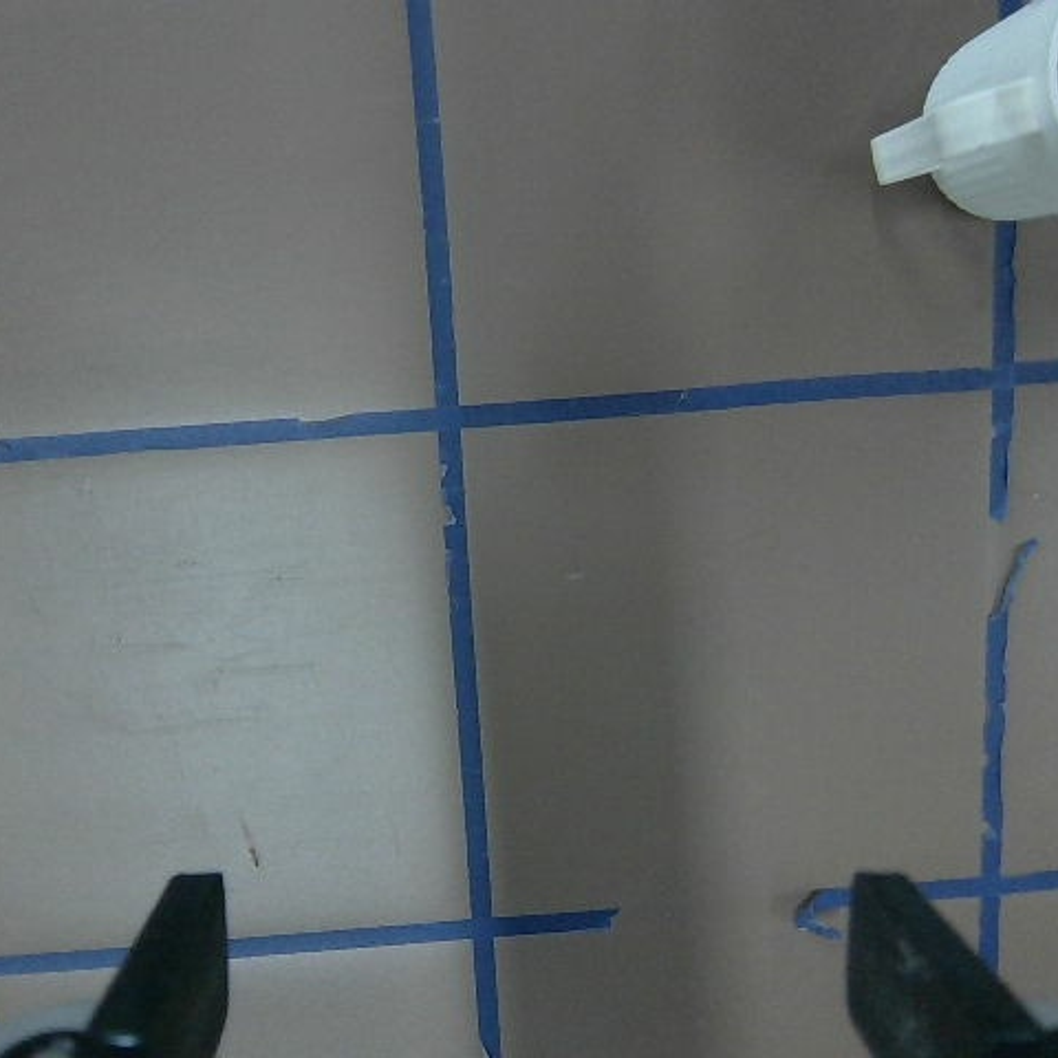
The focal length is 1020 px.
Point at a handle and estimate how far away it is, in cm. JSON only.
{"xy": [997, 115], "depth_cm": 34.3}
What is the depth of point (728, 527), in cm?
45.1
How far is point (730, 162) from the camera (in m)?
0.425
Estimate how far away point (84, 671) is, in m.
0.455
